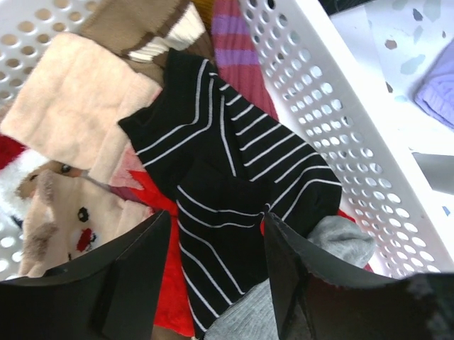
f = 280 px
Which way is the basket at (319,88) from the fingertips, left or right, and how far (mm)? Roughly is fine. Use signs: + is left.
-62

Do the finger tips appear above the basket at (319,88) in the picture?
no

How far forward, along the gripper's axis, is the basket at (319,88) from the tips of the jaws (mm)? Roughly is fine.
68

